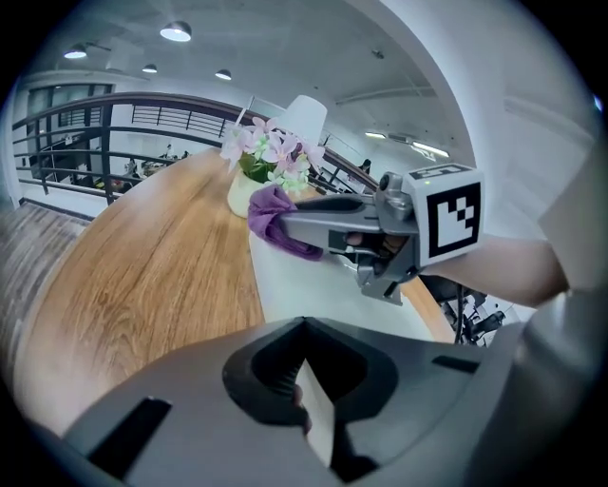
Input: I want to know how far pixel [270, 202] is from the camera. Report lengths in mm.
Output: 154
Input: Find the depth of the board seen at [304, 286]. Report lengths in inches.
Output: 6
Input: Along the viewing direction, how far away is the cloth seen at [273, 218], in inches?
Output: 6
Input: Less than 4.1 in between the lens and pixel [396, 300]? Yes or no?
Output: no
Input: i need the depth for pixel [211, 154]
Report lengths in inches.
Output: 19
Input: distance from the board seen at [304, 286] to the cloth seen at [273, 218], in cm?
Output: 8
